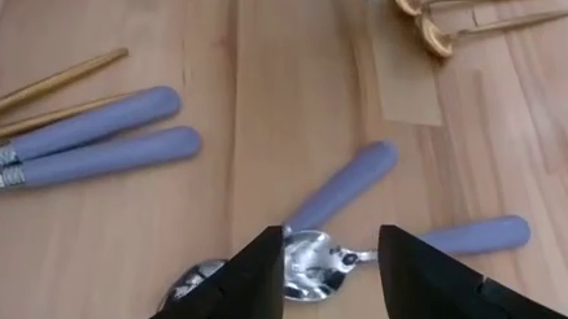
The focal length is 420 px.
Q1. How far away does the gold spoon at column 437, row 40 sit from the point where this was shot (cm)? Digits only.
A1. 29.1

Q2. How much is the width of the lavender handle at column 371, row 165 (cm)? Digits only.
A2. 1.7

Q3. What is the depth value of the lavender handle at column 371, row 165 (cm)? Digits only.
A3. 24.6

